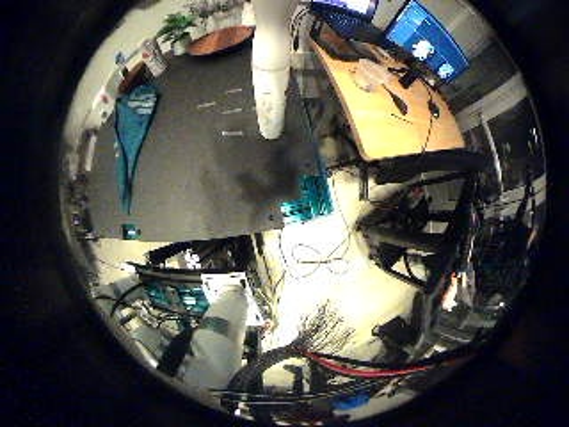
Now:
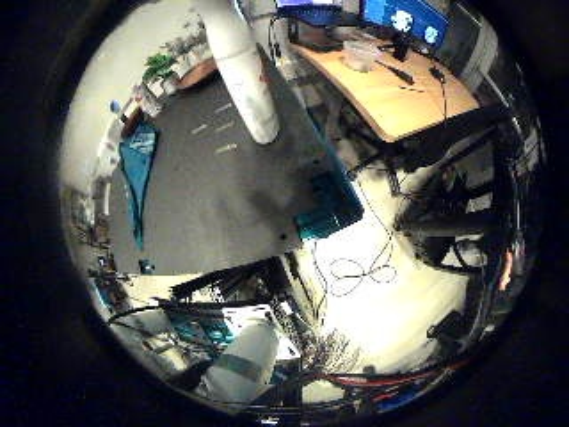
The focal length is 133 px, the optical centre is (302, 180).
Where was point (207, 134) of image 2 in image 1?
[213, 113]
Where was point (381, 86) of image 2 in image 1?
[376, 109]
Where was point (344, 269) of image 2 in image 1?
[304, 254]
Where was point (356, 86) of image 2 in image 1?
[354, 103]
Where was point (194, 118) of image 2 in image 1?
[201, 91]
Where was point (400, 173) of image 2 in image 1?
[371, 181]
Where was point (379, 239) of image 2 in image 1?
[339, 233]
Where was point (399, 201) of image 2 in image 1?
[364, 205]
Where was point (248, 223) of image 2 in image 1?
[240, 203]
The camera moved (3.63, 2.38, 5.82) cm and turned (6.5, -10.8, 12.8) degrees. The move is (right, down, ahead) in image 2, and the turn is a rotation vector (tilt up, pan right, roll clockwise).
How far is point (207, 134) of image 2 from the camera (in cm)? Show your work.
In image 1: (213, 113)
Lens distortion: too large to triangulate
Depth by eye ~ 26.6 cm
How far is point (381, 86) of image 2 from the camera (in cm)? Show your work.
In image 1: (376, 109)
Lens distortion: too large to triangulate
Depth by eye ~ 30.8 cm
